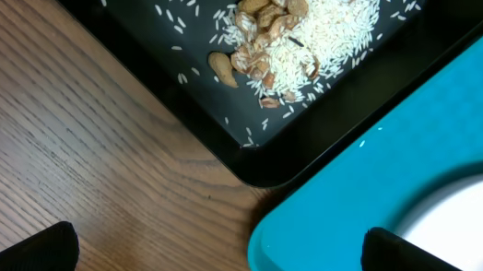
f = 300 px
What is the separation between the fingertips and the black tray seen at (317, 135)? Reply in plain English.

The gap between the jaw tips and the black tray seen at (317, 135) is about 0.127m.

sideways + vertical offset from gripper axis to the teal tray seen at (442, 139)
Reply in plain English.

To line the gripper up with the teal tray seen at (442, 139) in its own frame, it should move 0.180m to the right and 0.039m down.

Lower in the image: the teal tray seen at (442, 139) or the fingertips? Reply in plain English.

The fingertips are lower in the image.

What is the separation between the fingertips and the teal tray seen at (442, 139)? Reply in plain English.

The gap between the jaw tips and the teal tray seen at (442, 139) is about 0.233m.

